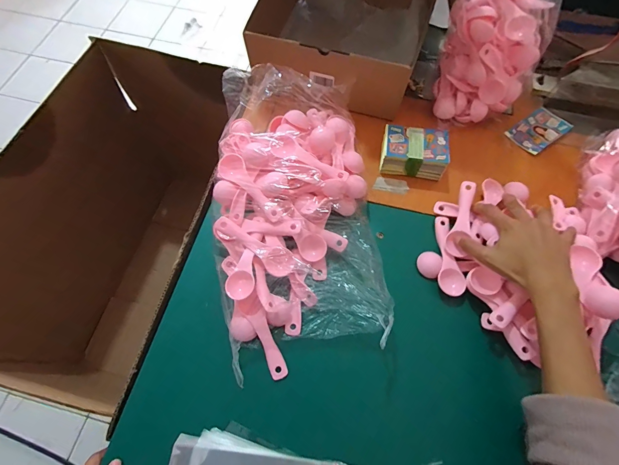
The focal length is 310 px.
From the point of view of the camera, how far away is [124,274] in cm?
89.6

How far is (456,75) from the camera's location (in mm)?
483

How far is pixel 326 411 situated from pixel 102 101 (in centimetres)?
77.9

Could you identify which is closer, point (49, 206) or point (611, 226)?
point (611, 226)

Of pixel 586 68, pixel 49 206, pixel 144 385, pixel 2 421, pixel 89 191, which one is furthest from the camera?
pixel 2 421

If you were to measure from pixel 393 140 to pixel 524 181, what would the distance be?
0.710 feet

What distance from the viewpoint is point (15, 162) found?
0.539 metres

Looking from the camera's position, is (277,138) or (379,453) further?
(277,138)

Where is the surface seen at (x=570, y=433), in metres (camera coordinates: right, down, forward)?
(0.223, 0.172, 0.266)

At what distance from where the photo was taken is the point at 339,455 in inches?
13.01

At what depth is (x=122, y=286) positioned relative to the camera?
0.887 meters

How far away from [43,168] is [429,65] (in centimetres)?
77.5

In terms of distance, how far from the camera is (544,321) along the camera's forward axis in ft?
1.039

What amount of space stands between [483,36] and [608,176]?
251 millimetres

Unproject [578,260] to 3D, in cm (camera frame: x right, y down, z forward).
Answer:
(33.5, 3.5, 38.7)

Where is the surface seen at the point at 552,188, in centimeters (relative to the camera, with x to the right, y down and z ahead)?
(36.8, -6.7, 47.1)

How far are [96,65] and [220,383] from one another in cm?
65.5

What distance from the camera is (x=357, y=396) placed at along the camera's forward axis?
14.01 inches

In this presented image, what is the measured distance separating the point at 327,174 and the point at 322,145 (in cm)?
5.7

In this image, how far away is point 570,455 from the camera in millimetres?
261

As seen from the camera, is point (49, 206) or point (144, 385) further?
point (49, 206)

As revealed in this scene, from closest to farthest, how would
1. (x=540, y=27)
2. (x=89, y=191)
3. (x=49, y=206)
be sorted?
(x=540, y=27)
(x=49, y=206)
(x=89, y=191)

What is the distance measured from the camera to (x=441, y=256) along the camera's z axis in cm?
42.3
